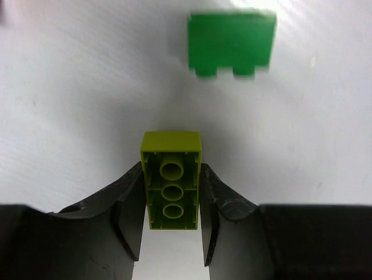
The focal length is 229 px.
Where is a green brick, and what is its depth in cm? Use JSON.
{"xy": [232, 44], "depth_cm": 8.4}
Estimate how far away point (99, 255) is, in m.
0.066
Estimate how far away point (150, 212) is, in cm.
14.1
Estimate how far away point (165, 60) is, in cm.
11.8
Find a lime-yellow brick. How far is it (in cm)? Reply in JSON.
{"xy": [171, 193], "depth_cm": 13.6}
